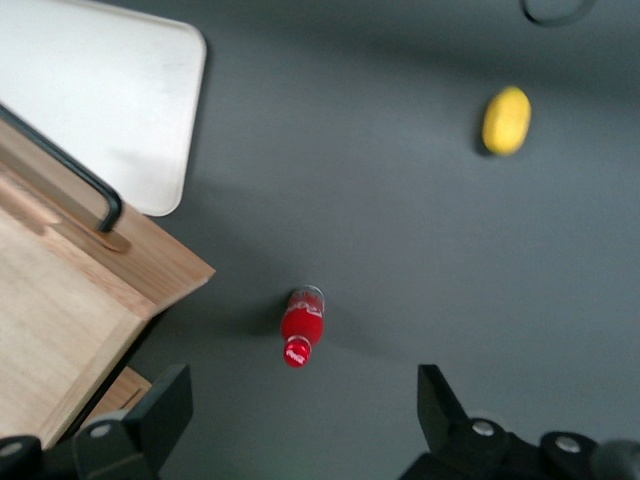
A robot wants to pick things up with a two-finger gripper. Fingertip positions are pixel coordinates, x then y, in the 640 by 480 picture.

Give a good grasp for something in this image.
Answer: [[268, 352], [327, 334]]

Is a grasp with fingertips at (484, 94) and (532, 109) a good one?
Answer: Yes

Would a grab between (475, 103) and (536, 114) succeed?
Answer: Yes

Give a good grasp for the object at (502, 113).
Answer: [[473, 119], [532, 128]]

